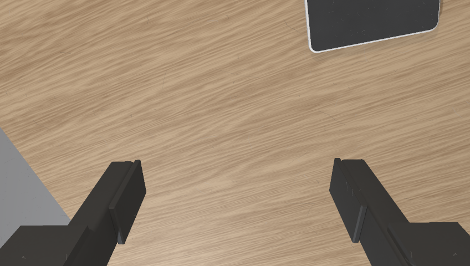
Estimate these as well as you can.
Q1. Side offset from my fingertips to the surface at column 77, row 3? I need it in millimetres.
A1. Left: 183 mm

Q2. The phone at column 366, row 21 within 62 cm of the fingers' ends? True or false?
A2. True

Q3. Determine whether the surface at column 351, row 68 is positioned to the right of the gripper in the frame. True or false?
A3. True

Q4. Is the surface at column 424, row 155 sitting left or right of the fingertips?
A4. Right

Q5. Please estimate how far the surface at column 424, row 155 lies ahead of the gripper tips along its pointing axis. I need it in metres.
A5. 0.230 m

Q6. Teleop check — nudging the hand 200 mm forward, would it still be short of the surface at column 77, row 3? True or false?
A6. True

